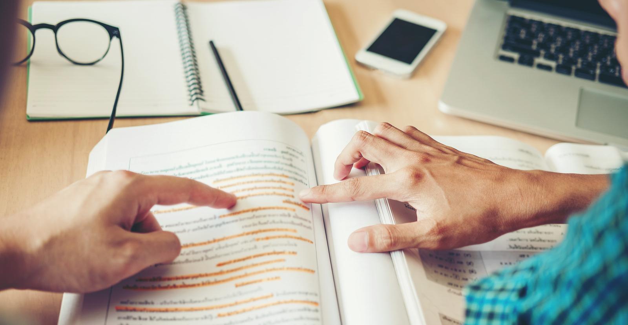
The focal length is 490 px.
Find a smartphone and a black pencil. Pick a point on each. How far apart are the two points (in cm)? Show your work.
Smartphone: pixel (402, 43), depth ≈ 59.5 cm
Black pencil: pixel (225, 76), depth ≈ 52.6 cm
Difference in the image plane ≈ 20.9 cm
Depth difference = 59.5 − 52.6 = 6.9 cm
Total distance = √(difference in the image plane² + depth difference²) = √(20.9² + 6.9²) = 22.0 cm
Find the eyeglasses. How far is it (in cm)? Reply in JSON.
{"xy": [76, 45], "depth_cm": 54.9}
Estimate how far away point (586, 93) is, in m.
0.543
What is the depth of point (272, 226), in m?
0.391
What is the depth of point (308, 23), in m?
0.616
